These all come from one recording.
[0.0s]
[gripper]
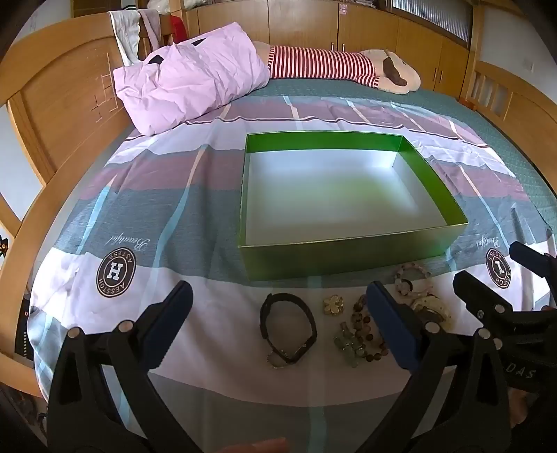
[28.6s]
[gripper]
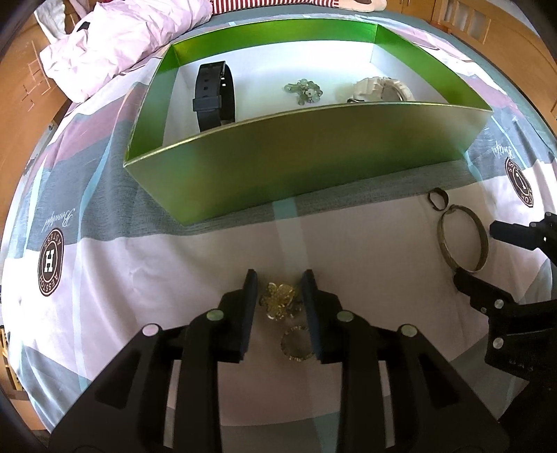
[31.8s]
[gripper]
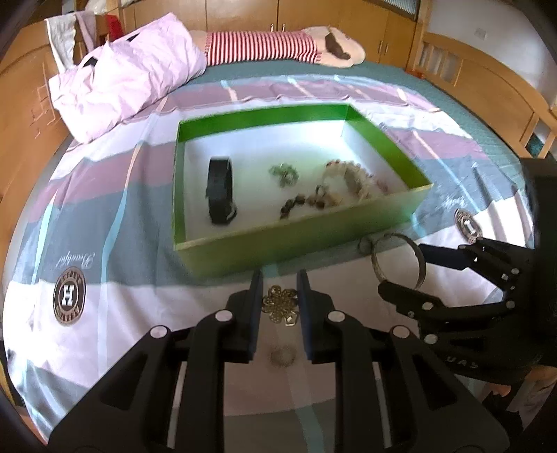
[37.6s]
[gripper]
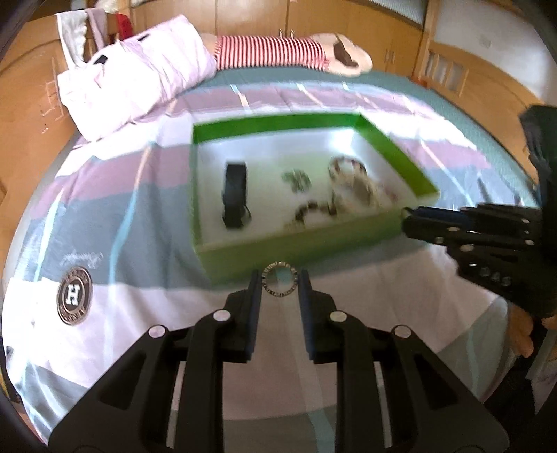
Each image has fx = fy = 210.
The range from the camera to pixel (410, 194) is 25.8 cm.
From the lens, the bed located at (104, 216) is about 24.4 cm away.
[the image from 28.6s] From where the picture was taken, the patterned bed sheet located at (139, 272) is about 12.9 cm away.
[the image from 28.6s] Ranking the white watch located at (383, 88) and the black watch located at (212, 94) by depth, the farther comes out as the white watch.
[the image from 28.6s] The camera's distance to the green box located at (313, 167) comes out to 12.2 cm.
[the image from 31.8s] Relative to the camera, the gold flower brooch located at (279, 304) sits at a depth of 13.0 cm.
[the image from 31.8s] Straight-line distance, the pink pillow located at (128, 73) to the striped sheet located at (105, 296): 55.8 cm.
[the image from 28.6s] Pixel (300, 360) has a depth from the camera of 10.5 cm.
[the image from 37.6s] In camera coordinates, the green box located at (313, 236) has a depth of 18.0 cm.
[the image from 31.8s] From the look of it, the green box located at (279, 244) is 18.7 cm from the camera.
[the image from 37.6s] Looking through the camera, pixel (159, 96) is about 45.1 cm away.
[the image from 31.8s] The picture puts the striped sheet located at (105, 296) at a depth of 17.5 cm.
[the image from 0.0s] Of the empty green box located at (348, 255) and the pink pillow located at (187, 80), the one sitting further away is the pink pillow.
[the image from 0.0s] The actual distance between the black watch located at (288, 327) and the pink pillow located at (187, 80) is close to 64.9 cm.
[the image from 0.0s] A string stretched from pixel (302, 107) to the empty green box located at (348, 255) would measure 51.6 cm.
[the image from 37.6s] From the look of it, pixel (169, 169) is 31.0 cm from the camera.
